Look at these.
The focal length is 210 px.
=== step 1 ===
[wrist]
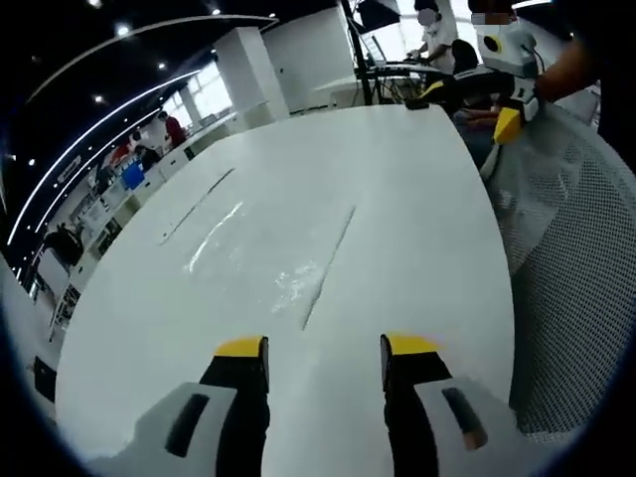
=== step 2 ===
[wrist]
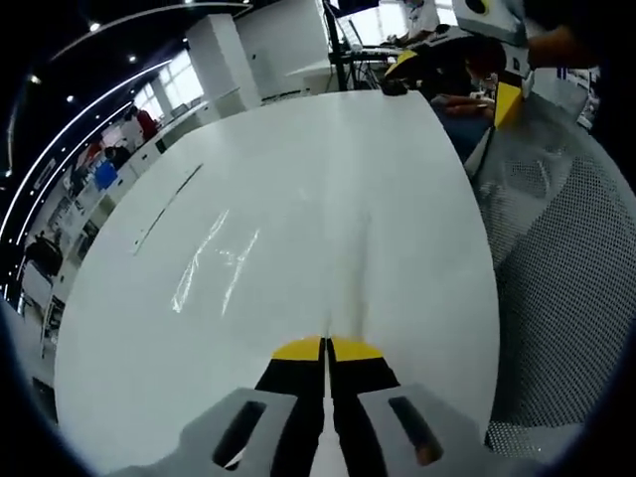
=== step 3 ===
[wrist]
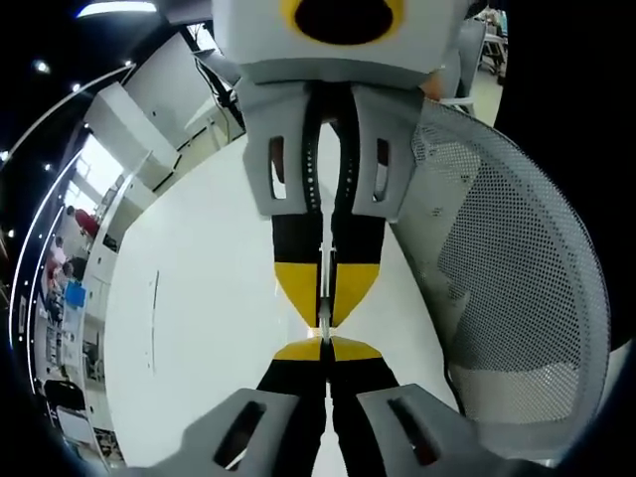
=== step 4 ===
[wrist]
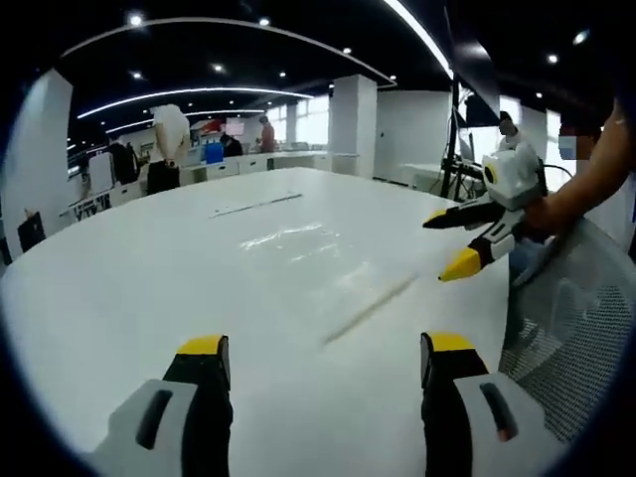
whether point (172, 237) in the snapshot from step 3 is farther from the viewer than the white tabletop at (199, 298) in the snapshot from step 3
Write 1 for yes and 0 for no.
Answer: 1
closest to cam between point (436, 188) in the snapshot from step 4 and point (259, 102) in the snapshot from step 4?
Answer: Point (436, 188) in the snapshot from step 4
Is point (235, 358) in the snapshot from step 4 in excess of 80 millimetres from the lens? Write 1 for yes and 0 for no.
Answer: 1
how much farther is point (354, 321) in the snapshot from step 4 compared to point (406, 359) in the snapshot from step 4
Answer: 46 millimetres
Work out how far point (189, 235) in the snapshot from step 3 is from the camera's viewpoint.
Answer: 480 millimetres
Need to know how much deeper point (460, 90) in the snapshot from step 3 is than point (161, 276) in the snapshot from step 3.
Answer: 79 millimetres
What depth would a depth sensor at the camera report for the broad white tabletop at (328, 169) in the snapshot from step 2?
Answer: 316 millimetres
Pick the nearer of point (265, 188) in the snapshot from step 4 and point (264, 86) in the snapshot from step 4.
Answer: Point (265, 188) in the snapshot from step 4
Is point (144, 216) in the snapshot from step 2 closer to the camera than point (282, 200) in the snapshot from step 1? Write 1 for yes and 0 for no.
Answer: 0
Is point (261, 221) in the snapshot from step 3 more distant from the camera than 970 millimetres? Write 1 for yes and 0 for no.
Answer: 0
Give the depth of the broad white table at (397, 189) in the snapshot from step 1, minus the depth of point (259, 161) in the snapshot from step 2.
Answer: -107 millimetres
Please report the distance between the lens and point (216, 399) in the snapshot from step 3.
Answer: 242 millimetres
